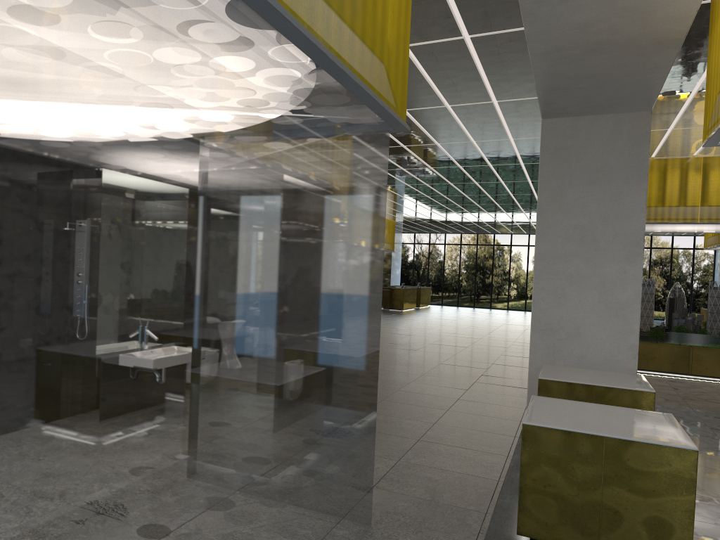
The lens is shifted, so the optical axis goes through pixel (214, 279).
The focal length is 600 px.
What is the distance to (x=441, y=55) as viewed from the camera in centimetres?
937

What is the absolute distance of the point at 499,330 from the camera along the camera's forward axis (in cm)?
2844

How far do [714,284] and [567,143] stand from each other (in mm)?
11740

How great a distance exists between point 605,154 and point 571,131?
68 cm

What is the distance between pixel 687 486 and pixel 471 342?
18.5m

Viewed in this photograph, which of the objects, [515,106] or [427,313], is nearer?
[515,106]

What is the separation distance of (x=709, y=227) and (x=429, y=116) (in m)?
10.2

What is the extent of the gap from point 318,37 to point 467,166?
1667 centimetres

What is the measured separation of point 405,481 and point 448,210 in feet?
89.0

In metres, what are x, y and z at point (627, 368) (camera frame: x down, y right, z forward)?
(1.50, 6.98, 10.14)

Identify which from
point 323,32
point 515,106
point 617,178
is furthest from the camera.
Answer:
point 515,106

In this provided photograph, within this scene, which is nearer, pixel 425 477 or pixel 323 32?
pixel 323 32

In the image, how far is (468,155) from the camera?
55.8 feet

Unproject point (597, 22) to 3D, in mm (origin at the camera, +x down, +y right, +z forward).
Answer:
(-2853, 4276, 6681)

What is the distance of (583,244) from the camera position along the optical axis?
10.5m

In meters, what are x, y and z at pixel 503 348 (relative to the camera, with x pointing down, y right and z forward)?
(2.44, 10.19, 21.14)

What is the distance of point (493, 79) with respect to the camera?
34.0ft

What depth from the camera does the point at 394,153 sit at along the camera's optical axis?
17176 mm

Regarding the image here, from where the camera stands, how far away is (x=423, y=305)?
45224 millimetres

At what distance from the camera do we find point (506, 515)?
20.6ft

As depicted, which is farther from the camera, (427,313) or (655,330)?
(427,313)

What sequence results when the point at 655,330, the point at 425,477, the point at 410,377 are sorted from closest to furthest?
the point at 425,477
the point at 410,377
the point at 655,330

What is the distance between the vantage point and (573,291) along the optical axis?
10.5 meters
